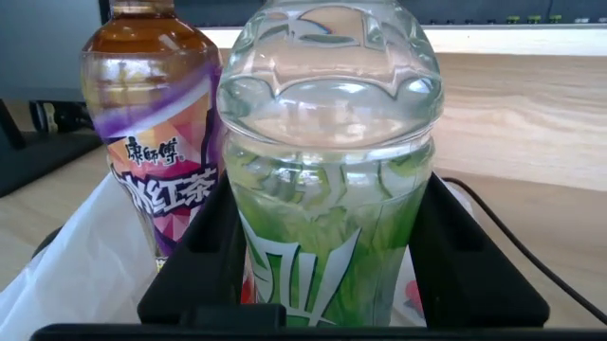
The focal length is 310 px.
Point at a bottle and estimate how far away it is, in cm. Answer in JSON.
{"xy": [150, 58], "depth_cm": 12.6}
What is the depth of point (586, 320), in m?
0.217
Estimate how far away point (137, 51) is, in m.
0.126
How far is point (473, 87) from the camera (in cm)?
36.5
